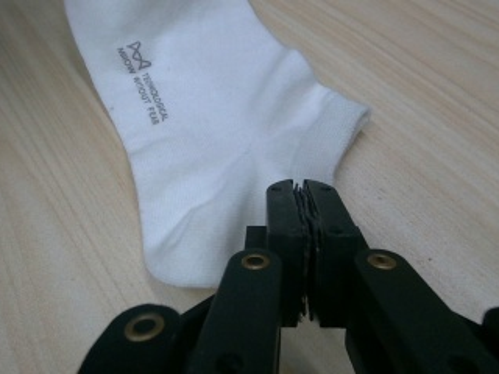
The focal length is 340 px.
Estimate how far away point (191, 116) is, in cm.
12.6
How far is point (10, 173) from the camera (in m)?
0.13
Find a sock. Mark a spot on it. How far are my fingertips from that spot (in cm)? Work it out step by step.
Where the fingertips would meet: pixel (296, 206), depth: about 11.2 cm
Sock: pixel (230, 120), depth: about 12.3 cm
Forward = object depth - fingertip depth = 12.3 - 11.2 = 1.1 cm
Right of the fingertips: about -2.3 cm
Down from the fingertips: about -3.0 cm
Straight-line distance = sqrt(forward^2 + right^2 + down^2) = sqrt(1.1^2 + (-2.3)^2 + (-3.0)^2) = 3.9 cm
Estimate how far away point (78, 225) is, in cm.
12.3
